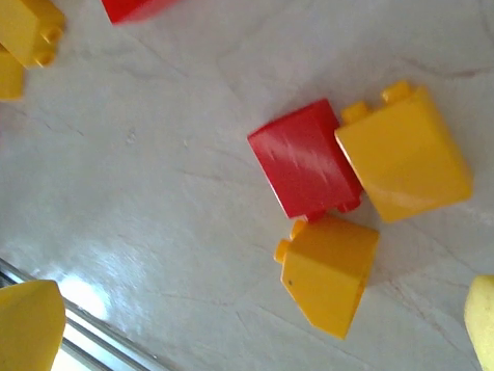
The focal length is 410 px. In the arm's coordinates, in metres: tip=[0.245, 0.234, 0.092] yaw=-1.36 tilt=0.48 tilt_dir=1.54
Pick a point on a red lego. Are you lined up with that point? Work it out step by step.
Red lego: at (301, 159)
Where the gripper would land: (344, 185)
Gap right in the picture ≈ -0.017 m
Gap up in the picture ≈ 0.008 m
Picture right, in the arm's axes = (cos(yaw), sin(yaw)) = (cos(-1.36), sin(-1.36)) = (0.209, -0.978)
Picture up, in the arm's axes = (-sin(yaw), cos(yaw)) = (0.978, 0.209)
Move = gap right × picture right + gap up × picture up = -0.017 × (0.209, -0.978) + 0.008 × (0.978, 0.209) = (0.004, 0.018) m
Target = tip + move = (0.245, 0.234) + (0.004, 0.018) = (0.249, 0.252) m
Length of the move = √(0.004² + 0.018²) = 0.018 m
Lined up (within 0.02 m)? 0.018 < 0.02, so yes
